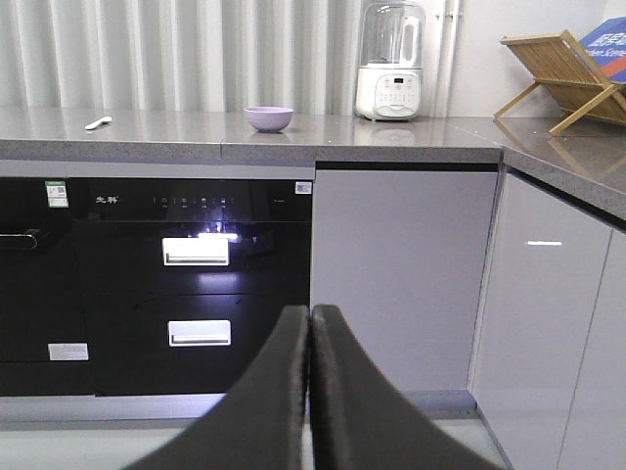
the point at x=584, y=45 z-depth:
1.66 meters
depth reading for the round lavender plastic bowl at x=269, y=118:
1.28 meters
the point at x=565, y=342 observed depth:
0.95 meters
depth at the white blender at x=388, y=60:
1.63 meters
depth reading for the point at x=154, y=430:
1.41 meters
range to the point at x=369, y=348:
1.38 meters
